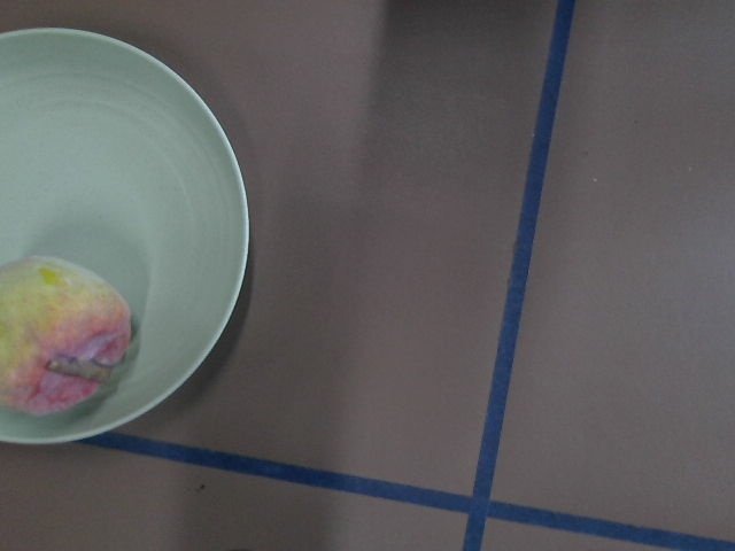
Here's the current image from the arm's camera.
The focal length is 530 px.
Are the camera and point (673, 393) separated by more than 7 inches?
Yes

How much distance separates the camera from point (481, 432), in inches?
12 inches

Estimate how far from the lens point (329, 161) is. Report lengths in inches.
12 inches

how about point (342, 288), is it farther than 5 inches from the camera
Yes

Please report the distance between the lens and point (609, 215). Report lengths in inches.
12 inches

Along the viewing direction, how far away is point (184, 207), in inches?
12 inches

